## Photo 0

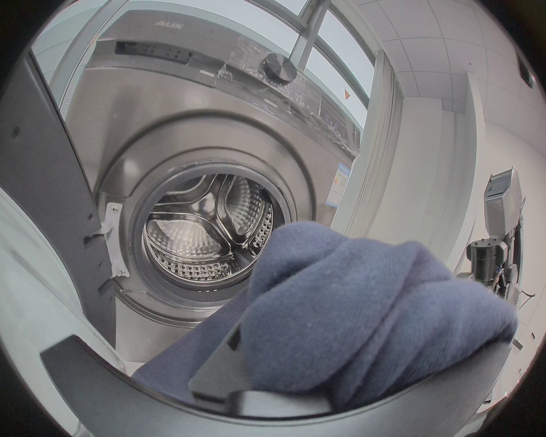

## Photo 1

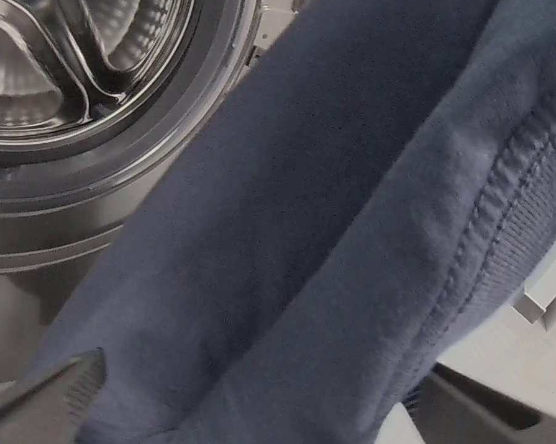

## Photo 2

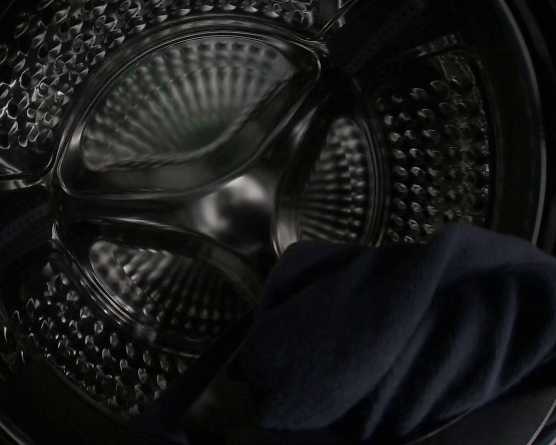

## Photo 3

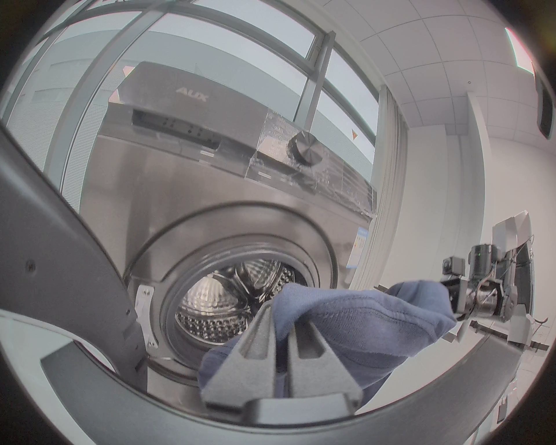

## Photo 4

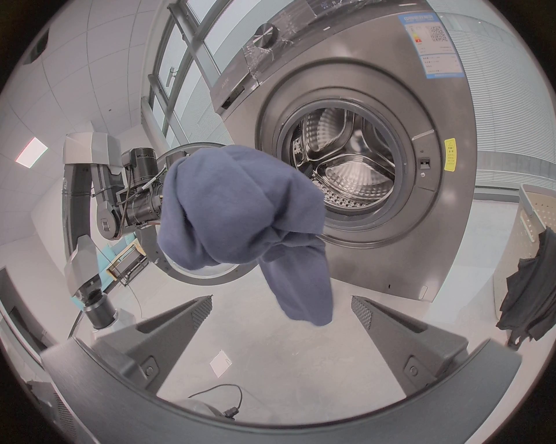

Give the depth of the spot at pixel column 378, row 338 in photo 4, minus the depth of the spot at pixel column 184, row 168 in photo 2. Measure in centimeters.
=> -10.1 cm
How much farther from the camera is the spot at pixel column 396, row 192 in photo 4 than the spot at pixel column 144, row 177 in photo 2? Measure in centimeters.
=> 8.8 cm
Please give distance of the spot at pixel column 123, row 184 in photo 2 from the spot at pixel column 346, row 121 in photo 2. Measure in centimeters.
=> 30.7 cm
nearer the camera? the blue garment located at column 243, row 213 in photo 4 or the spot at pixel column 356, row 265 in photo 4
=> The blue garment located at column 243, row 213 in photo 4
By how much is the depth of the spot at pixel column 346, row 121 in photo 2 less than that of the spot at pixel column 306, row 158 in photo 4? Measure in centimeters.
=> 43.0 cm
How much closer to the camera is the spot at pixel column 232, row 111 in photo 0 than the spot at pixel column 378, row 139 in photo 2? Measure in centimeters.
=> 5.6 cm
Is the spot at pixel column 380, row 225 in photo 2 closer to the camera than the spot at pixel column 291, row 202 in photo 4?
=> Nope
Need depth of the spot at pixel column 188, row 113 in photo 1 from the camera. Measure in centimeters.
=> 26.3 cm
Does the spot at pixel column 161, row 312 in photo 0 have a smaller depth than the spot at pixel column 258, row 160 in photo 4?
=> Nope
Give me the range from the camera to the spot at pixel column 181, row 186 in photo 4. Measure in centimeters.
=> 10.9 cm
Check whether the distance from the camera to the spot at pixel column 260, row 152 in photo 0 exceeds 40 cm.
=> Nope
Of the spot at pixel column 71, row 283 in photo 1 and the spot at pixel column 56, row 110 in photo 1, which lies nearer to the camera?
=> The spot at pixel column 71, row 283 in photo 1
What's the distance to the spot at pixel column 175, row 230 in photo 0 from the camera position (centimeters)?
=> 46.9 cm
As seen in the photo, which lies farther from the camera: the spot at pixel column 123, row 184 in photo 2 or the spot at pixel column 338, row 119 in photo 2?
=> The spot at pixel column 338, row 119 in photo 2
